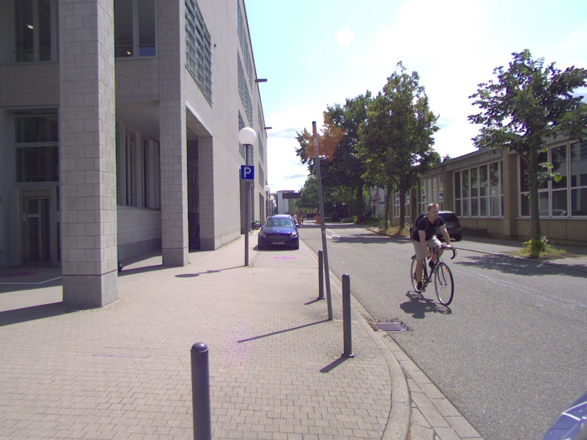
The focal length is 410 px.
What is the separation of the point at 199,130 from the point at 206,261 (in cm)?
577

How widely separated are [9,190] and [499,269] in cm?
1418

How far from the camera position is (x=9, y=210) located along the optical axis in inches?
460

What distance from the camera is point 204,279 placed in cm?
903

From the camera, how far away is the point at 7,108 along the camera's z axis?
11295 mm

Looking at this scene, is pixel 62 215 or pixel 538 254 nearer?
pixel 62 215

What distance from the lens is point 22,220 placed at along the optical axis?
11.9m

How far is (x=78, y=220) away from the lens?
6.11m

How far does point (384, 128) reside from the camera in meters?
28.1

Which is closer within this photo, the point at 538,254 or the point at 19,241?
the point at 19,241

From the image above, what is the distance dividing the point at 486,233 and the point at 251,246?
14579 mm

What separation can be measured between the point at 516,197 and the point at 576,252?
821 cm

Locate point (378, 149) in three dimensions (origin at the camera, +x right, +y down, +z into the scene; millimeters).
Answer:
(5745, -4656, 28575)

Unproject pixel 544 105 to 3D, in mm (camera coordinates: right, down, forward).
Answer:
(7642, -3410, 13360)

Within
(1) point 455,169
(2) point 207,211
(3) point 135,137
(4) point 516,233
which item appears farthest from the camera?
(1) point 455,169

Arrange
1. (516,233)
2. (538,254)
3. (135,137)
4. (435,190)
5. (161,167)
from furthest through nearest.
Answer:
1. (435,190)
2. (516,233)
3. (135,137)
4. (538,254)
5. (161,167)

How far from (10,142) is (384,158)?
22.8 meters

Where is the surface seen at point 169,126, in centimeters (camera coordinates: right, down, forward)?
(-363, -262, 1147)

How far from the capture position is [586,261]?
12392mm

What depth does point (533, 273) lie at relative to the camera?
1034 centimetres

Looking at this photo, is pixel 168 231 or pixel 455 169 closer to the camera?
pixel 168 231

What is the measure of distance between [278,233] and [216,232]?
271 centimetres

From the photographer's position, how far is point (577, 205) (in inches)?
718
